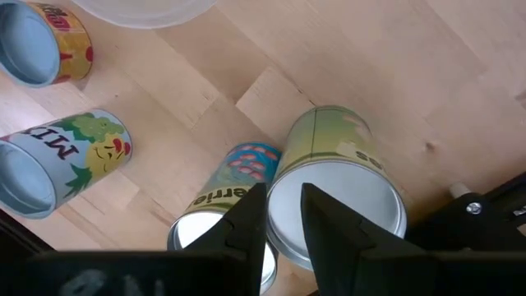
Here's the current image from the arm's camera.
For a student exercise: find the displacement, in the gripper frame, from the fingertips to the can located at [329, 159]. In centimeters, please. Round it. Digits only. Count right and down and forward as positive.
+2, -1, +1
